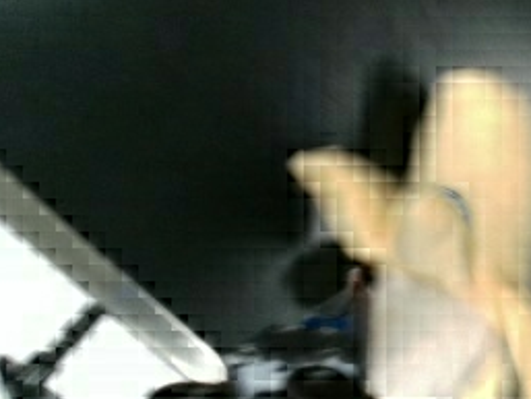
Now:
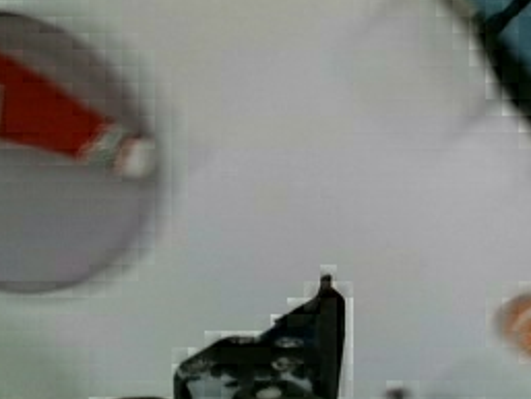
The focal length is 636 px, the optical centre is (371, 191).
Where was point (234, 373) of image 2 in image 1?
on the gripper
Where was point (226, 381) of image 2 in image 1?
on the gripper
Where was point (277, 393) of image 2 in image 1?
on the gripper
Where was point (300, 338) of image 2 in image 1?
on the gripper
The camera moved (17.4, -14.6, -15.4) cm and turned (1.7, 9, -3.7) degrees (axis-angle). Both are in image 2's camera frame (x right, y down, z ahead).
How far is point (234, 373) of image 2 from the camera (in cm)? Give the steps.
Same point in image 1: it moves with the camera, so can't triangulate
Depth ~ 10.9 cm
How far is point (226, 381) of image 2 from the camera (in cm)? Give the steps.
Same point in image 1: it moves with the camera, so can't triangulate
Depth ~ 10.6 cm
